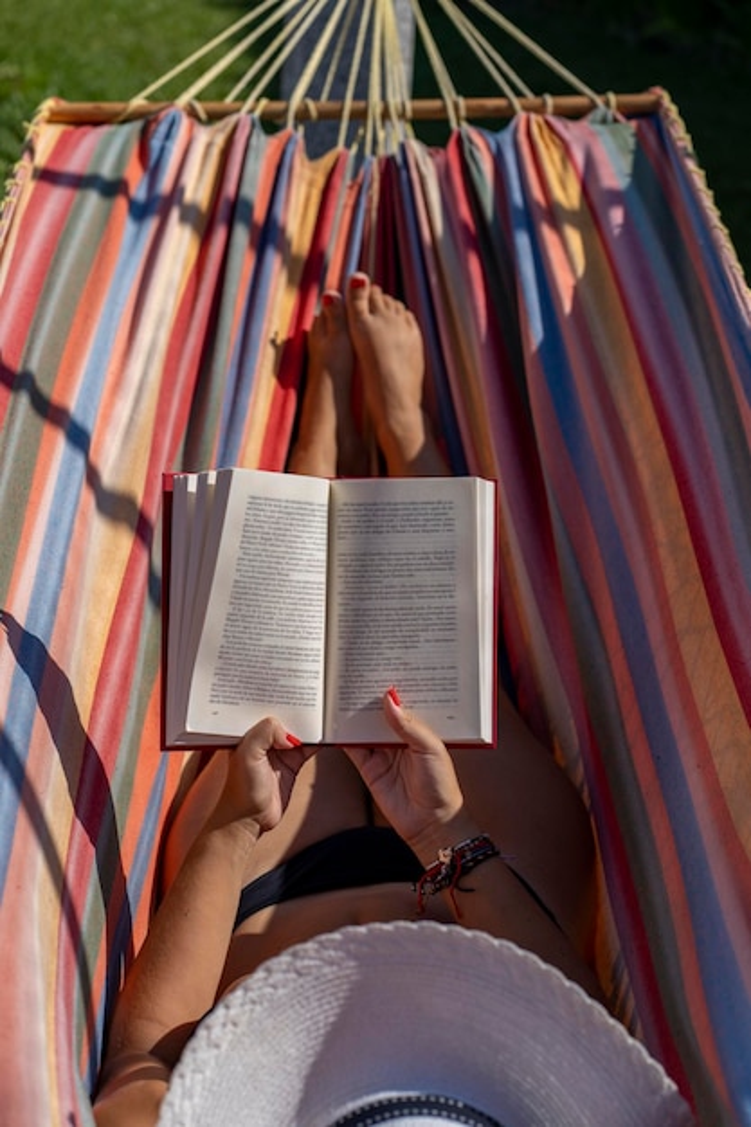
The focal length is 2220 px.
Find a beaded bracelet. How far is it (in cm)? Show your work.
Position in the image: (454, 868)
Endpoints: (418, 901), (488, 838)
Size in pixels = sqrt((488 - 418)^2 + (901 - 838)^2) = 94 px
Actual size ≈ 7.4 cm
Distance = focal length * actual size / size in pixels = 2220 * 7.4 / 94 = 174.8 cm
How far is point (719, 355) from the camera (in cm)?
199.0
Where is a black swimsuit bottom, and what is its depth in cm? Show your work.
Position in the image: (343, 870)
Endpoints: (242, 892), (523, 877)
Size in pixels = sqrt((523 - 242)^2 + (892 - 877)^2) = 281 px
Actual size ≈ 23.1 cm
Distance = focal length * actual size / size in pixels = 2220 * 23.1 / 281 = 182.5 cm
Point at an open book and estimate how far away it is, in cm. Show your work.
Position in the image: (326, 604)
Endpoints: (168, 611), (496, 596)
Size in pixels = sqrt((496 - 168)^2 + (611 - 596)^2) = 328 px
Actual size ≈ 25.8 cm
Distance = focal length * actual size / size in pixels = 2220 * 25.8 / 328 = 174.6 cm
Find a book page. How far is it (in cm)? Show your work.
Position in the image: (263, 607)
Endpoints: (238, 737), (278, 474)
Size in pixels = sqrt((278 - 238)^2 + (737 - 474)^2) = 266 px
Actual size ≈ 20.8 cm
Distance = focal length * actual size / size in pixels = 2220 * 20.8 / 266 = 173.6 cm
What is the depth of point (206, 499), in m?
1.778
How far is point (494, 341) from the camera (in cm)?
215.2
